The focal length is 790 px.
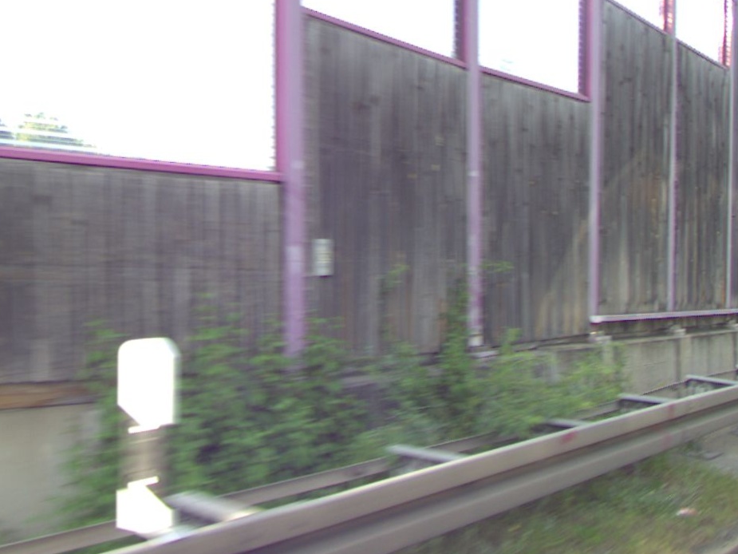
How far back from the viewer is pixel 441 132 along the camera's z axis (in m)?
5.95

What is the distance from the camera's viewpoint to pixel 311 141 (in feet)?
15.9

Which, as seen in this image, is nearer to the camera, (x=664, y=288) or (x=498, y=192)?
(x=498, y=192)

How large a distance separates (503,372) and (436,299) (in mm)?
878

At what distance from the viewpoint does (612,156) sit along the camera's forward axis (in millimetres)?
8135

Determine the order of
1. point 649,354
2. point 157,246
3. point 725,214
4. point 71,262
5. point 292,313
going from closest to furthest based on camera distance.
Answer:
point 71,262, point 157,246, point 292,313, point 649,354, point 725,214

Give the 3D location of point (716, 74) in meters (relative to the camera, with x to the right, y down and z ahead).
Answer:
(4.04, -2.32, 10.39)

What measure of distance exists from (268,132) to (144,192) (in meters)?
0.90

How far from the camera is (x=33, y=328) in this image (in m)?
3.74

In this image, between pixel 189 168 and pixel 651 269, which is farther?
pixel 651 269

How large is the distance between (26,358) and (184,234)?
1.08 metres

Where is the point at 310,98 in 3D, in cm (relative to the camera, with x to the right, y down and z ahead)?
(-36, -105, 487)

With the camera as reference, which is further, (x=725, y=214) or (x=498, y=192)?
(x=725, y=214)

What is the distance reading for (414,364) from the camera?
571 centimetres

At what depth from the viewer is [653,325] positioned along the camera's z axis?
8.93m

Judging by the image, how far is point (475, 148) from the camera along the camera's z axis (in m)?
6.35

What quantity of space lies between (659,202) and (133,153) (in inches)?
256

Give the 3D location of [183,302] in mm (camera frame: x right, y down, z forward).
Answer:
(-1038, 143, 4332)

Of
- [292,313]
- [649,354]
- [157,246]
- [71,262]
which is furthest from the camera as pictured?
[649,354]

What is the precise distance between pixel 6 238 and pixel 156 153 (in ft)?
3.22

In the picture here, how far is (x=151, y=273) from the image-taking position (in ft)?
13.8

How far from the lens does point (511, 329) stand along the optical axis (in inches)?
265

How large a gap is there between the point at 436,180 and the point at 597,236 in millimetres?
2620
